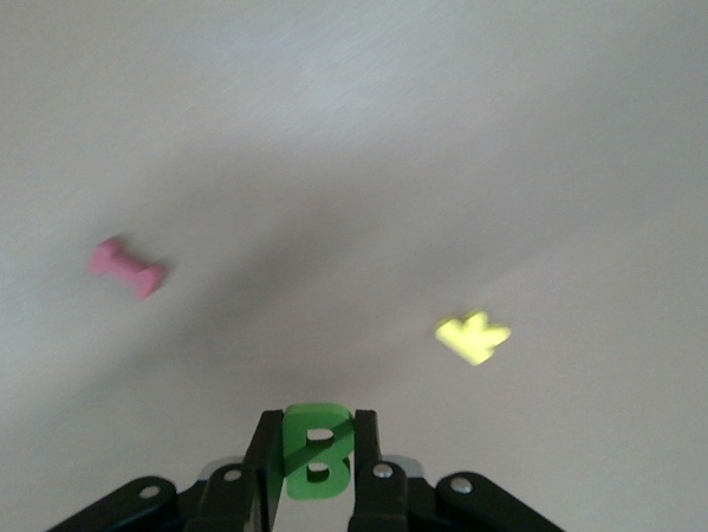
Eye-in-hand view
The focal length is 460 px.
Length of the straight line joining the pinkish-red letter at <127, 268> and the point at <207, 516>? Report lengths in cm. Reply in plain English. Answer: The estimated distance from the point at <207, 516> to the pinkish-red letter at <127, 268> is 16 cm.
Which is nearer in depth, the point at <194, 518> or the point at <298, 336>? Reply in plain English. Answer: In the depth comparison of the point at <194, 518> and the point at <298, 336>, the closer one is the point at <194, 518>.
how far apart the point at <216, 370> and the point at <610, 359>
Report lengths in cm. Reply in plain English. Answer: Going straight from the point at <216, 370> to the point at <610, 359> covers 21 cm.
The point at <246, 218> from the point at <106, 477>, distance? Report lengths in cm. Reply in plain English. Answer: The 3D distance between the point at <246, 218> and the point at <106, 477> comes to 17 cm.
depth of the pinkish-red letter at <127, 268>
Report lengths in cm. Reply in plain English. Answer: The z-distance from the camera to the pinkish-red letter at <127, 268> is 22 cm.
